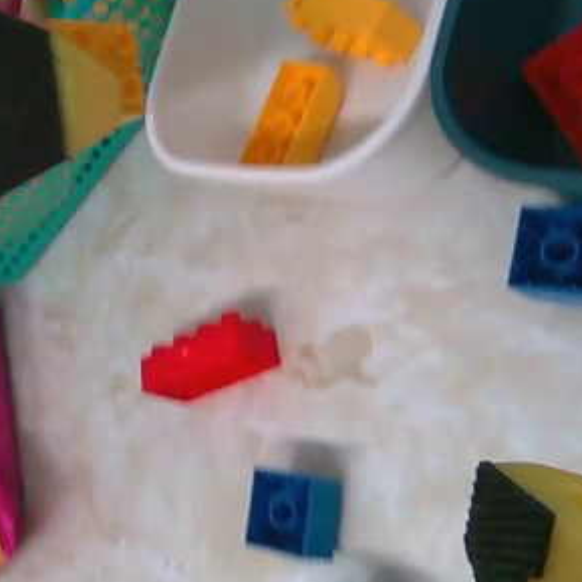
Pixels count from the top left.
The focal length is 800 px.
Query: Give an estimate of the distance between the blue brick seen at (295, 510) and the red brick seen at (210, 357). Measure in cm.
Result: Around 7.9 cm.
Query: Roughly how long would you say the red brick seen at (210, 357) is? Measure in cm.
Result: around 7.1 cm
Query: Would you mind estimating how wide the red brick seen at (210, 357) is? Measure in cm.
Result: Best guess: 3.2 cm.
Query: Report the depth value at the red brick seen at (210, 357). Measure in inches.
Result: 14.5 in or so.
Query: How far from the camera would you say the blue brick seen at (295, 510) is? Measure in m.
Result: 0.318 m from the camera.
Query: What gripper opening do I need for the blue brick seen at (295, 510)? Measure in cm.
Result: Somewhere near 3.8 cm.
